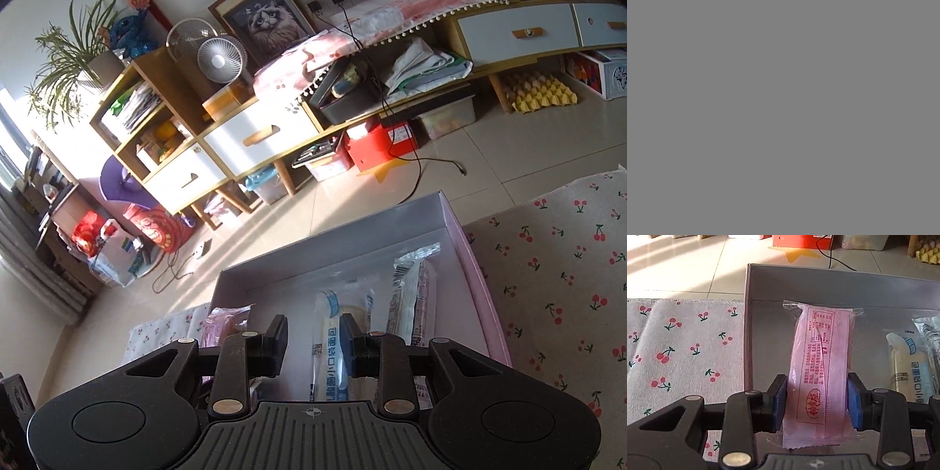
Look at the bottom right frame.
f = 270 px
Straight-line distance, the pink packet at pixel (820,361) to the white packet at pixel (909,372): 101 millimetres.
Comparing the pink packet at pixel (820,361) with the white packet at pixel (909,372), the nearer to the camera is the pink packet.
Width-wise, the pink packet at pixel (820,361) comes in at 32 millimetres.
